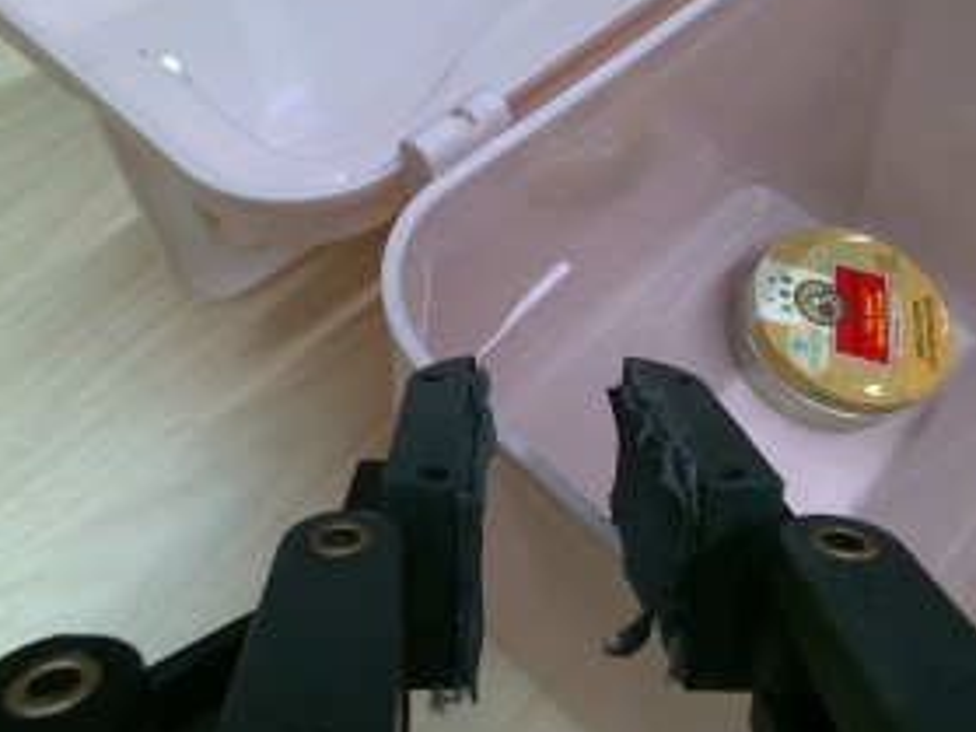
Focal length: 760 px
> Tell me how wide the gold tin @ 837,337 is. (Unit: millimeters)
68mm, roughly.
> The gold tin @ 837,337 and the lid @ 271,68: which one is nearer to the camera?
Should be the lid.
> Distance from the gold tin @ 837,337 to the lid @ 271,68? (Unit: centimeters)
The distance is about 18.9cm.
